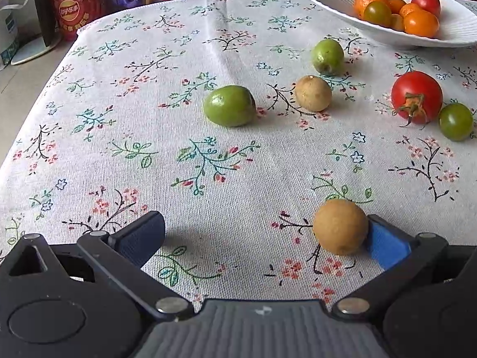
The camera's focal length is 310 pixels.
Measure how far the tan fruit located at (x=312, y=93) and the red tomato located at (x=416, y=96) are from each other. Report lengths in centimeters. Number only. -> 7.1
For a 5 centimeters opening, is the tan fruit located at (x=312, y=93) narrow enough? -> yes
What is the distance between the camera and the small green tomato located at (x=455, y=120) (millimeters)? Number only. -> 182
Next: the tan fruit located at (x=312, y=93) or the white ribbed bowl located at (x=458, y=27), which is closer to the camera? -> tan fruit
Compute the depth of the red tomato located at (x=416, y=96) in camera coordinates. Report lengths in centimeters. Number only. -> 18.6
